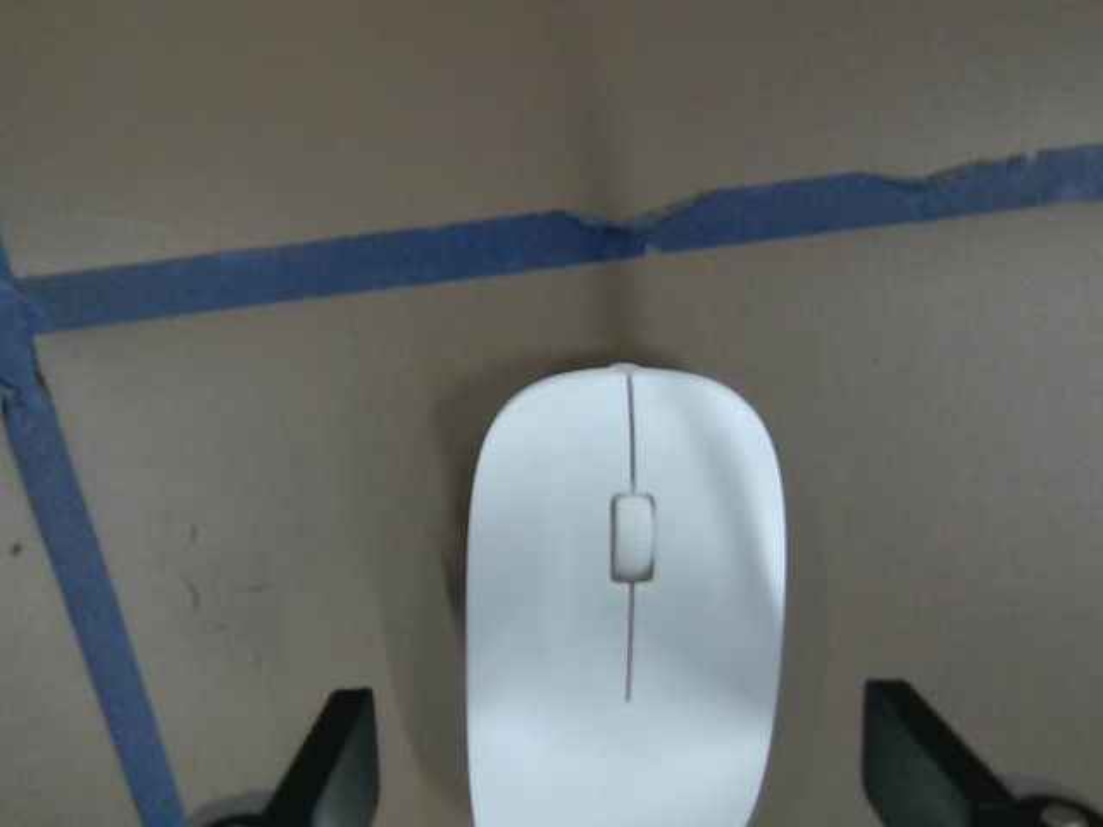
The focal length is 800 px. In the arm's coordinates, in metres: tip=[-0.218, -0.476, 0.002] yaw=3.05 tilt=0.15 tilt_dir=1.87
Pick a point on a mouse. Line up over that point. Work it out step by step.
Mouse: at (626, 605)
Going straight down, the gripper lands at: (613, 701)
Gap right in the image ≈ 0.001 m
Gap up in the image ≈ 0.025 m
Image right, in the arm's axes = (cos(yaw), sin(yaw)) = (cos(3.05), sin(3.05)) = (-0.996, 0.091)
Image up, in the arm's axes = (-sin(yaw), cos(yaw)) = (-0.091, -0.996)
Move = gap right × image right + gap up × image up = 0.001 × (-0.996, 0.091) + 0.025 × (-0.091, -0.996) = (-0.003, -0.025) m
Goal = tip + move = (-0.218, -0.476) + (-0.003, -0.025) = (-0.221, -0.501) m
Distance to move = √((-0.003)² + (-0.025)²) = 0.025 m
Lined up to begin with (within 0.02 m)? 0.025 ≥ 0.02, so no
